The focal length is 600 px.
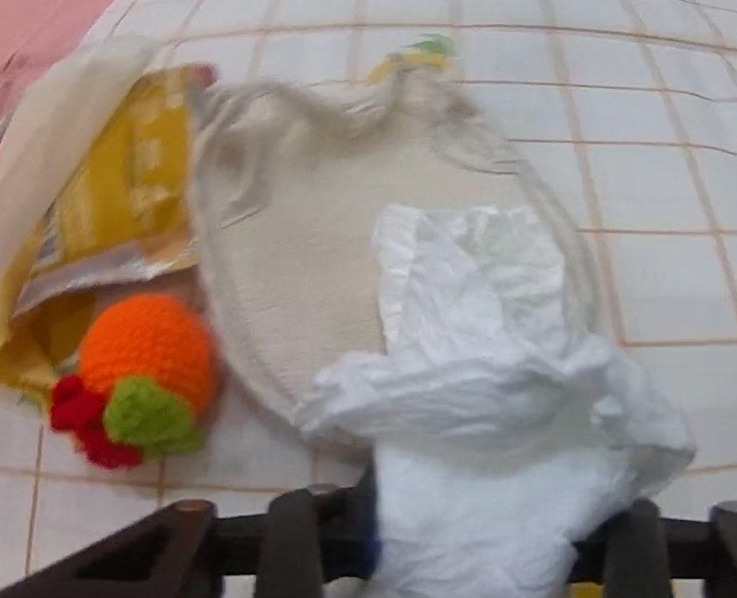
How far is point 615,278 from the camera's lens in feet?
0.636

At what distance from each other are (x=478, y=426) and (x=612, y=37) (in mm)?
252

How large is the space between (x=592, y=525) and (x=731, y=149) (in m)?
0.213

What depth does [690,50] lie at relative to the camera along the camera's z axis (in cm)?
26.1

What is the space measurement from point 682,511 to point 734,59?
0.800 feet

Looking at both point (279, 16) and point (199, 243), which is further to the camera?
point (279, 16)

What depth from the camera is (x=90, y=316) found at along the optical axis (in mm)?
193

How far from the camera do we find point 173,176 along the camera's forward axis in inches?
7.73

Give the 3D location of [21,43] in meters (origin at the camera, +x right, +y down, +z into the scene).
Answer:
(-0.231, -0.163, 0.316)

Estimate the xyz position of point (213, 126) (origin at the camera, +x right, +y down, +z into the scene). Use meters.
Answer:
(-0.055, -0.060, 0.200)

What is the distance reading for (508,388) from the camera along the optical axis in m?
0.094

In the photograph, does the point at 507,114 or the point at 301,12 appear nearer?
the point at 507,114

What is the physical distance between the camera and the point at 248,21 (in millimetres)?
292

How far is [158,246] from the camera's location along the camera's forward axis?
0.188 metres

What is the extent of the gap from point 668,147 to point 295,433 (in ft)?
0.614

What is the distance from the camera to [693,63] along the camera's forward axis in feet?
0.838
